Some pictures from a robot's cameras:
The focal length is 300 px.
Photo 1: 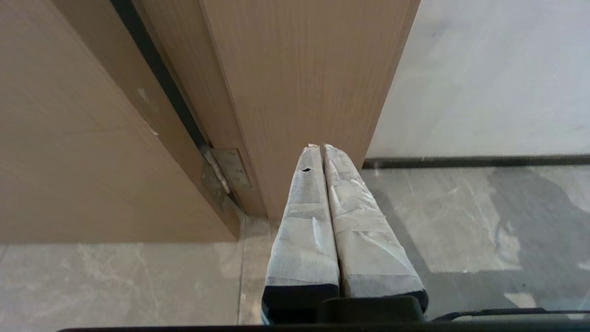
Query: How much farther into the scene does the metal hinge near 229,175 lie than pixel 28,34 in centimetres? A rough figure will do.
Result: Behind pixel 28,34, at a greater camera distance, sits the metal hinge near 229,175, by 36 cm.
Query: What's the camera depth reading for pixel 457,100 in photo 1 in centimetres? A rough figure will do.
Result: Looking through the camera, pixel 457,100 in photo 1 is about 61 cm away.
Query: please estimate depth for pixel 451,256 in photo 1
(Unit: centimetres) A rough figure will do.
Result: The camera's distance to pixel 451,256 in photo 1 comes out to 74 cm.
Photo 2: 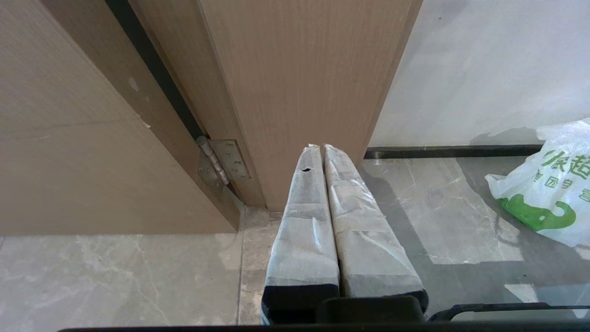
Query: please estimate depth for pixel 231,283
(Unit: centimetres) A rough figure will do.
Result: Pixel 231,283 lies at roughly 70 cm from the camera.
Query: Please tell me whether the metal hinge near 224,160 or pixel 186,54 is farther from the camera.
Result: From the camera's viewpoint, the farther of the metal hinge near 224,160 and pixel 186,54 is the metal hinge near 224,160.
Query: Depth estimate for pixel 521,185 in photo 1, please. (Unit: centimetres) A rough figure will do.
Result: The camera sees pixel 521,185 in photo 1 at a depth of 82 cm.
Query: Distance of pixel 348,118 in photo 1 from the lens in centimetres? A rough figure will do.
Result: Looking through the camera, pixel 348,118 in photo 1 is about 40 cm away.
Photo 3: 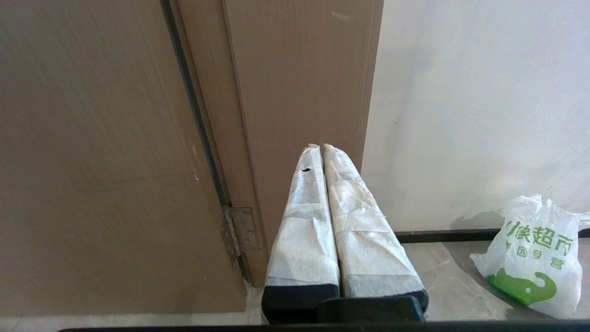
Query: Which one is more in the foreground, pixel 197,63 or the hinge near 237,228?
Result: Between pixel 197,63 and the hinge near 237,228, the one more in the foreground is pixel 197,63.
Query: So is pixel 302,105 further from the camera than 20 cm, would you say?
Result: Yes
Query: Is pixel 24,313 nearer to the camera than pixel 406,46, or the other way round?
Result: When pixel 406,46 and pixel 24,313 are compared by distance to the camera, the closer is pixel 406,46.
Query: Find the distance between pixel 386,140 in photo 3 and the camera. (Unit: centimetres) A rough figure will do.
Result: Pixel 386,140 in photo 3 appears at a camera distance of 69 cm.
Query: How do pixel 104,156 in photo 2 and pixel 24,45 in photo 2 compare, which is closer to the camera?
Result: Comparing pixel 104,156 in photo 2 with pixel 24,45 in photo 2, the nearer to the camera is pixel 24,45 in photo 2.
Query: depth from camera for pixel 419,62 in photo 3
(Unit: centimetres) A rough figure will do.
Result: The camera is separated from pixel 419,62 in photo 3 by 57 cm.
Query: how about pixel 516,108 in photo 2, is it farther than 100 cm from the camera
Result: No
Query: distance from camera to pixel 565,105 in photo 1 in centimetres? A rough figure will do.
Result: Pixel 565,105 in photo 1 lies at roughly 63 cm from the camera.
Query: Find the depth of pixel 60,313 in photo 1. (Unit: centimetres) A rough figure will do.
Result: Seen from the camera, pixel 60,313 in photo 1 lies at a depth of 70 cm.
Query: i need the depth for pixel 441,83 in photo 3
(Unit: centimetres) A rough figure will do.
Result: In camera coordinates, pixel 441,83 in photo 3 has a depth of 60 cm.
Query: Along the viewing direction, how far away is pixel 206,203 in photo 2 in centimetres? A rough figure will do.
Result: Pixel 206,203 in photo 2 appears at a camera distance of 53 cm.
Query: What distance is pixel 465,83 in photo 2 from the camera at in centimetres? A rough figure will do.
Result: Pixel 465,83 in photo 2 appears at a camera distance of 58 cm.
